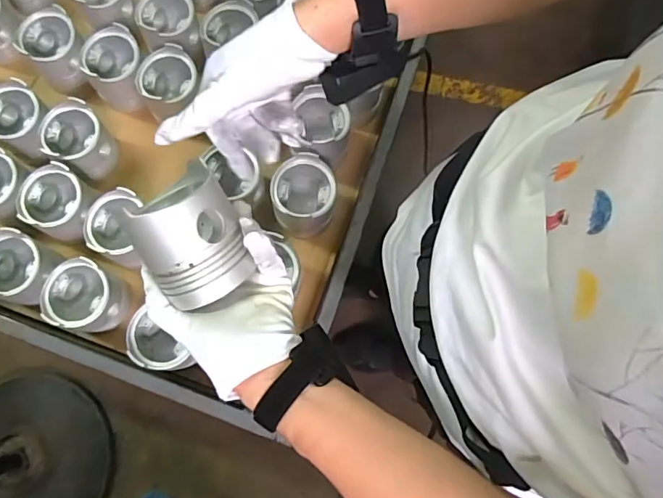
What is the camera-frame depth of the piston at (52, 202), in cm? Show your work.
Edges: (20, 187), (84, 221)
Real span across the line of sight ≈ 9.9 cm
Span in the image = sqrt((84 - 20)^2 + (221 - 187)^2) = 72 px
Focal length ≈ 490 px
Depth = focal length * real span / span in the image = 490 * 9.9 / 72 = 67.4 cm
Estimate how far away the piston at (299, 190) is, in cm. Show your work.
Edges: (303, 152), (303, 238)
Real span across the line of sight ≈ 11.7 cm
Span in the image = 238 - 152 = 86 px
Depth = focal length * real span / span in the image = 490 * 11.7 / 86 = 66.7 cm
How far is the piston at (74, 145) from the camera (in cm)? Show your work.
Edges: (44, 117), (118, 159)
Real span across the line of sight ≈ 12.2 cm
Span in the image = sqrt((118 - 44)^2 + (159 - 117)^2) = 85 px
Depth = focal length * real span / span in the image = 490 * 12.2 / 85 = 70.3 cm
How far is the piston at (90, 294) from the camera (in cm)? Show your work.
Edges: (39, 299), (130, 299)
Real span across the line of sight ≈ 11.8 cm
Span in the image = 130 - 39 = 91 px
Depth = focal length * real span / span in the image = 490 * 11.8 / 91 = 63.5 cm
